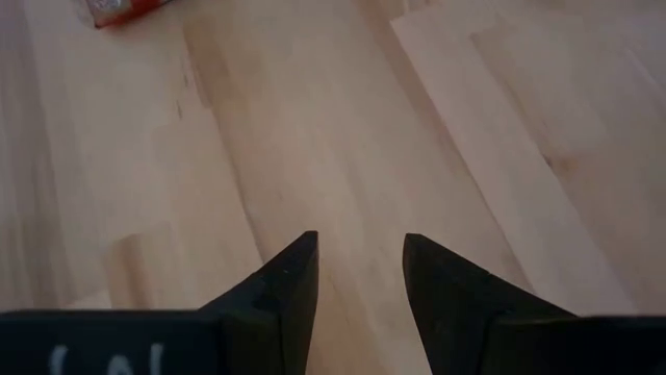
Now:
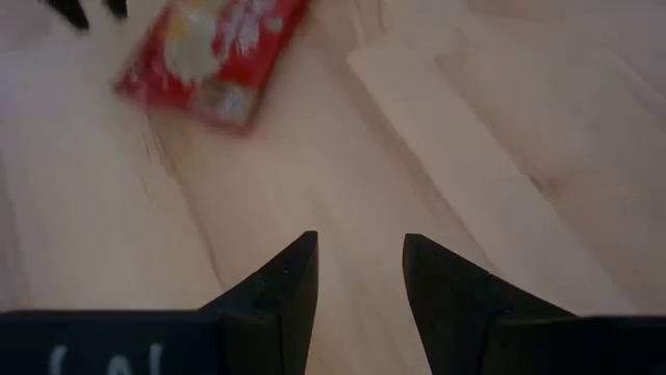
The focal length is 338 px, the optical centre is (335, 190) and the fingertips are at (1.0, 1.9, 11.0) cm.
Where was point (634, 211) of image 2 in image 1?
[636, 203]
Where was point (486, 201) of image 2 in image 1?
[505, 175]
